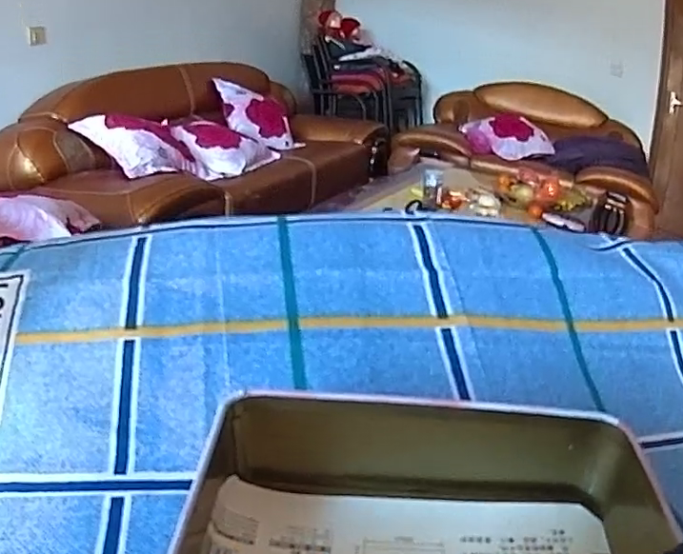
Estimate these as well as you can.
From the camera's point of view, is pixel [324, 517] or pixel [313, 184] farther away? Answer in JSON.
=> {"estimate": "pixel [313, 184]"}
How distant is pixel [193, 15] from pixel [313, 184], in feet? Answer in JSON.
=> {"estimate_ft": 4.6}
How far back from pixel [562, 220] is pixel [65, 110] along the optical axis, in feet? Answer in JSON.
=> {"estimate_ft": 1.2}
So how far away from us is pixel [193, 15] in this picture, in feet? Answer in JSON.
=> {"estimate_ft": 10.2}
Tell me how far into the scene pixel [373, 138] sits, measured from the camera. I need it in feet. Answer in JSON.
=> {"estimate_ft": 11.1}
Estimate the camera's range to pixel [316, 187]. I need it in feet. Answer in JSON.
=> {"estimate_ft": 8.9}
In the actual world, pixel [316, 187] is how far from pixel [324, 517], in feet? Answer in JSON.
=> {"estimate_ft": 8.4}
